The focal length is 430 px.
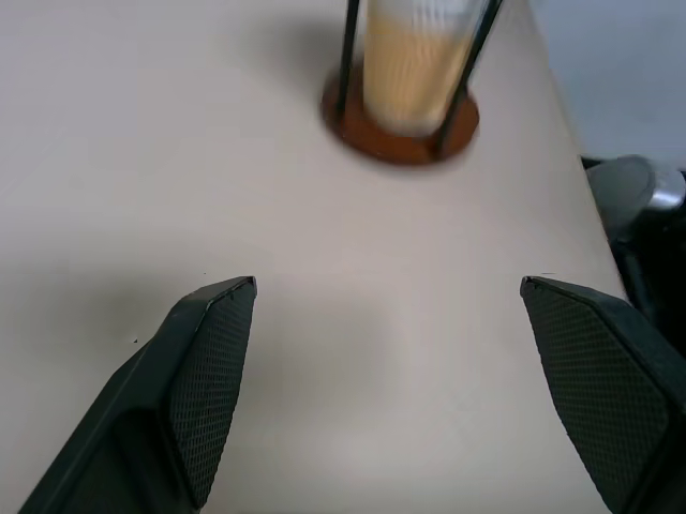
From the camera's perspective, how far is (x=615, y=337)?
0.067 metres

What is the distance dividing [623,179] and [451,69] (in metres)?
0.300

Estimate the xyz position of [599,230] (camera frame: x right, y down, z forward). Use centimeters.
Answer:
(15.8, -1.7, 25.8)

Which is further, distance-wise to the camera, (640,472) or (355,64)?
(355,64)

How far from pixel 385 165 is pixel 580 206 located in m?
0.126

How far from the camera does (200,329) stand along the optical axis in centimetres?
7.0

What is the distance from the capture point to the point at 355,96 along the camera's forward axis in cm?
27.6

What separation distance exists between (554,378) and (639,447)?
0.026m

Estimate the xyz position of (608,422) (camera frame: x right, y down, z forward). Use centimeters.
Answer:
(4.4, 2.7, 6.9)

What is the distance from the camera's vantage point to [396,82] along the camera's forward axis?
9.33 inches

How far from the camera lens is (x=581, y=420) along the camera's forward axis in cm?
7.7

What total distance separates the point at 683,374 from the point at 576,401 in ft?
0.071

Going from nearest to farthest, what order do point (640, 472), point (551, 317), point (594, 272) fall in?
point (640, 472), point (551, 317), point (594, 272)

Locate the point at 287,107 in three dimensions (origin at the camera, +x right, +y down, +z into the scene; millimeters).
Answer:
(-36, -100, 277)

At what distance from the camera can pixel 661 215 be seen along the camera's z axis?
1.356ft

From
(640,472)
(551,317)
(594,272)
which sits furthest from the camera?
(594,272)

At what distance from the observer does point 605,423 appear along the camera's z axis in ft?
0.229

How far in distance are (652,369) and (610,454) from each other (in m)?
0.018

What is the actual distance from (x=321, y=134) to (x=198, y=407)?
0.227 meters

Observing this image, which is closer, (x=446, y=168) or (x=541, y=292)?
(x=541, y=292)

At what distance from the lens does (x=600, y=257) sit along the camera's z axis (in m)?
0.247

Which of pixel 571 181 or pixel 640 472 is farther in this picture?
pixel 571 181

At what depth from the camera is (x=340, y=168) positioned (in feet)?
0.849
